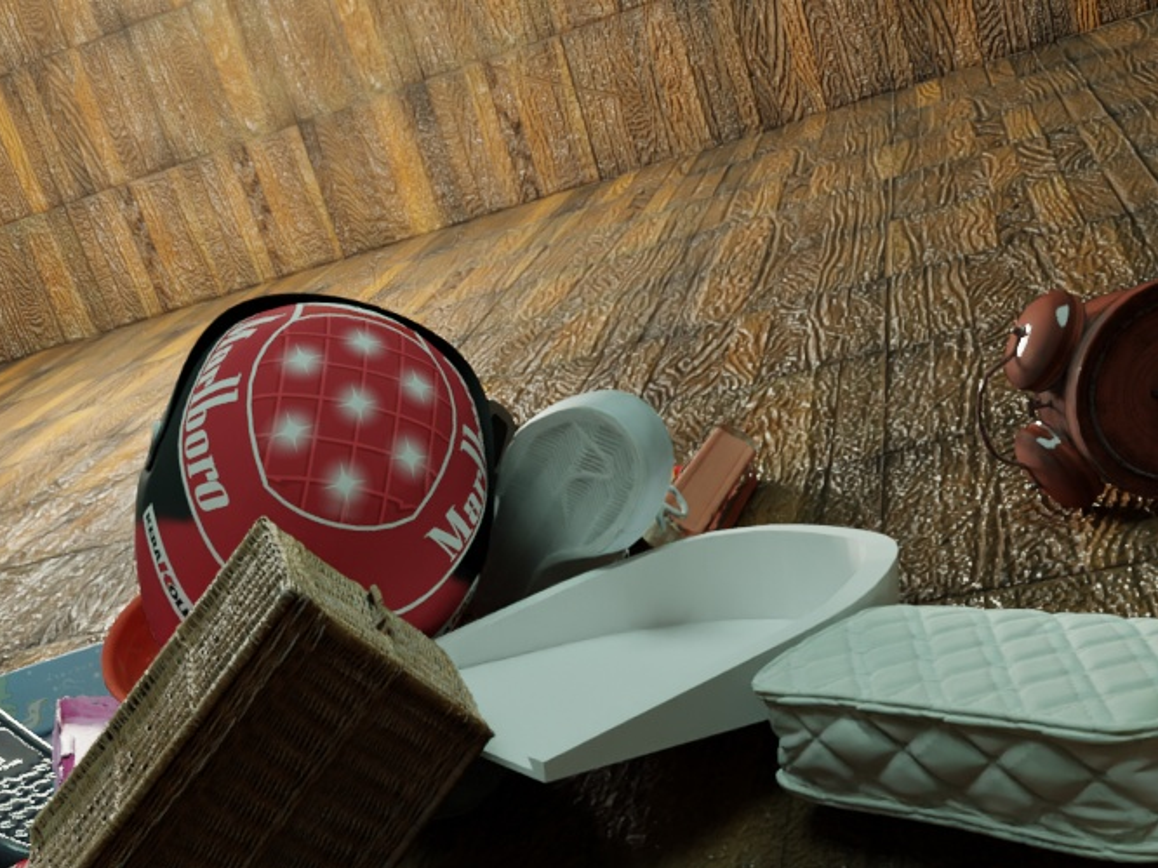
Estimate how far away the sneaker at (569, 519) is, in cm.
92.5
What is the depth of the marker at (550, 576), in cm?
104.8
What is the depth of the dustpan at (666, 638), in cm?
78.3
